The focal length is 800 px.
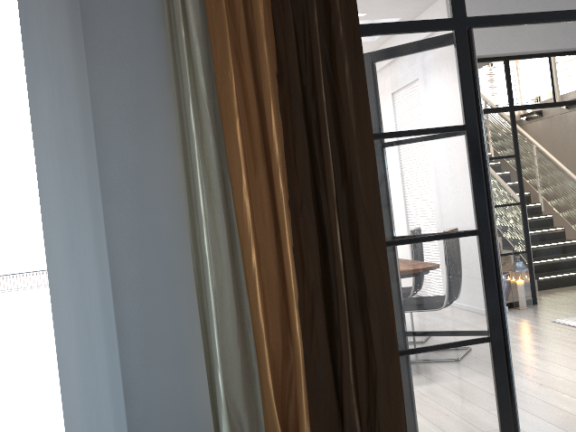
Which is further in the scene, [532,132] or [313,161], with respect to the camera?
[532,132]

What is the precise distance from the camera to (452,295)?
12.6ft

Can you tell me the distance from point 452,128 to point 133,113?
4.97 feet

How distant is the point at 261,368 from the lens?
3313mm

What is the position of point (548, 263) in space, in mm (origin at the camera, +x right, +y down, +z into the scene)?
(3266, 596, 9937)

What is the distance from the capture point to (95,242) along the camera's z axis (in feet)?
9.06

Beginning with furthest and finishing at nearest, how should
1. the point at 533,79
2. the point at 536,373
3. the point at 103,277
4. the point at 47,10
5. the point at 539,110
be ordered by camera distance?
1. the point at 539,110
2. the point at 533,79
3. the point at 536,373
4. the point at 103,277
5. the point at 47,10

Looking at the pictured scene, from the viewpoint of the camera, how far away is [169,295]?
3410 millimetres

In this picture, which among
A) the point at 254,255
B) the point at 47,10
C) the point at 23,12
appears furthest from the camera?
the point at 254,255

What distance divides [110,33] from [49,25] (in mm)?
1366

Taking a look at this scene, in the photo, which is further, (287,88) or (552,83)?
(552,83)

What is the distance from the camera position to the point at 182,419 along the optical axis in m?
3.41

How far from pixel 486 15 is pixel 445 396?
1.86 meters

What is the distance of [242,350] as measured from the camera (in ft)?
11.1

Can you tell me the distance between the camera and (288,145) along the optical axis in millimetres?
3426

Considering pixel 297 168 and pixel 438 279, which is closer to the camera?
pixel 297 168

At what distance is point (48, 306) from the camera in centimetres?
1628

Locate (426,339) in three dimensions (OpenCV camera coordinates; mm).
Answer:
(662, 590, 3818)

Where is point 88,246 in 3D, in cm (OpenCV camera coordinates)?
(-60, 9, 246)

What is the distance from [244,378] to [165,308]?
0.44m

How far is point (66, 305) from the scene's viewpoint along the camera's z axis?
176 cm

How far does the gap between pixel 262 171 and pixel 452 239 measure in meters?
1.05

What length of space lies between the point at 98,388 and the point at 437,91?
2.29m
